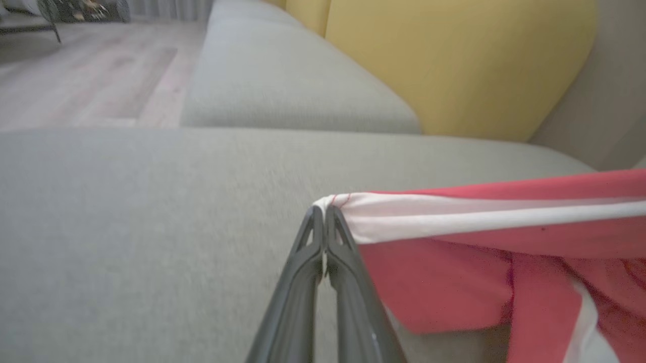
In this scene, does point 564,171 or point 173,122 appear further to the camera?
point 173,122

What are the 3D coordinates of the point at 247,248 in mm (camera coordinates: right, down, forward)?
(-57, 42, 183)

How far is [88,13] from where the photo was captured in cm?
203.2

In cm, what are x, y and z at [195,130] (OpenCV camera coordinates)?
(-16.4, -8.0, 31.3)

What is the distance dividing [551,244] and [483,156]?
0.30 meters

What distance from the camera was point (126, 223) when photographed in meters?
0.18

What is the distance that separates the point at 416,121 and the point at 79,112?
1.28 meters

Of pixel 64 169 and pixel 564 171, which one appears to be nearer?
pixel 64 169

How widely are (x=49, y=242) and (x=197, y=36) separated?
107.81 inches

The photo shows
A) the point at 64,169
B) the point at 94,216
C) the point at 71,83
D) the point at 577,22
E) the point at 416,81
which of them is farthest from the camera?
the point at 71,83

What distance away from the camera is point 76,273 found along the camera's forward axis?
0.15 meters

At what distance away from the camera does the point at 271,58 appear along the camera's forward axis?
2.157ft

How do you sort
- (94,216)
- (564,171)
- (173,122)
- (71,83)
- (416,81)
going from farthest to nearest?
(71,83)
(173,122)
(416,81)
(564,171)
(94,216)

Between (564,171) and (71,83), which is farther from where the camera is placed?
(71,83)

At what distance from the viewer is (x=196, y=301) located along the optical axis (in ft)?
0.49

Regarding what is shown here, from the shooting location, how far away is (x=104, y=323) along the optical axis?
13.1 cm

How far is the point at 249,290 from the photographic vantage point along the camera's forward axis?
0.523 ft

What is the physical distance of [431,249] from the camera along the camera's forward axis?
0.14 metres

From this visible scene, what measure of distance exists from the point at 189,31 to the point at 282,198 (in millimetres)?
2917

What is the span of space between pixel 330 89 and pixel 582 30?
0.55 m

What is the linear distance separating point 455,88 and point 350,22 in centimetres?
72.9

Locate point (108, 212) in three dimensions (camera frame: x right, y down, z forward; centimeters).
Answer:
(-16.8, 1.6, 18.7)

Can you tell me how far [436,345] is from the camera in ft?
0.51
